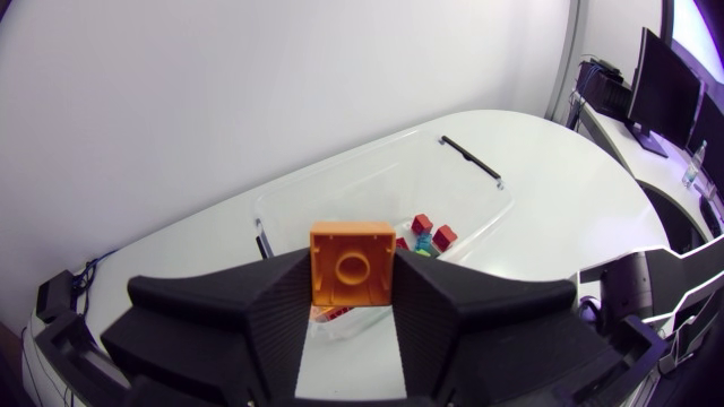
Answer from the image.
viewer distance to the spot at pixel 324,170 = 12.8 in
estimated depth of the orange brick located at 352,263 = 4.1 in
the spot at pixel 524,234 camera depth = 16.5 in
the spot at pixel 283,156–the spot at pixel 549,71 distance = 54.1 in
